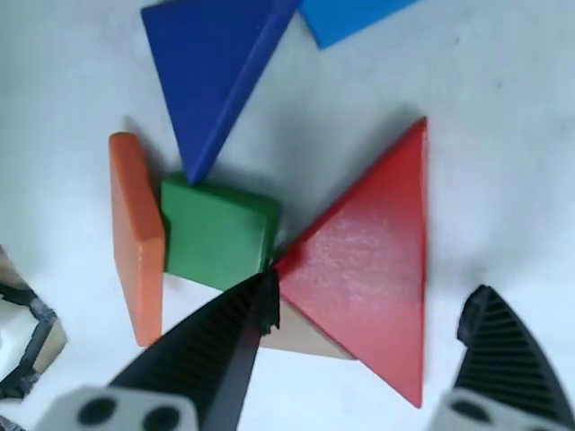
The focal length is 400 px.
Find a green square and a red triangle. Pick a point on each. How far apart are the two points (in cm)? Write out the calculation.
Green square: pixel (220, 228), depth: about 13.5 cm
Red triangle: pixel (352, 273), depth: about 13.5 cm
Offset across the image: about 4.7 cm
Depth offset = 13.5 - 13.5 = 0.0 cm
Total distance = sqrt(offset across the image^2 + depth offset^2) = sqrt(4.7^2 + 0.0^2) = 4.7 cm
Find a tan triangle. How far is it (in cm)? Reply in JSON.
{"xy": [298, 336], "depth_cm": 15.4}
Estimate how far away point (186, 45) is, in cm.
11.4
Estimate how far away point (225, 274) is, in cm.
14.2
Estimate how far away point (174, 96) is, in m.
0.12
